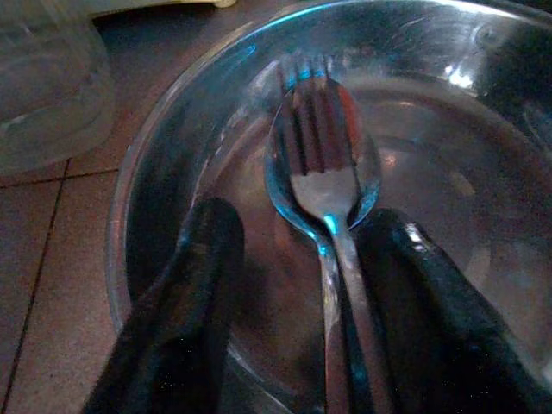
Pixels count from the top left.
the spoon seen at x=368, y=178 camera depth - 4.7 inches
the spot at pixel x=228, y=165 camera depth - 5.8 inches
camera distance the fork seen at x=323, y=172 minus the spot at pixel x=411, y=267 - 1.8 inches
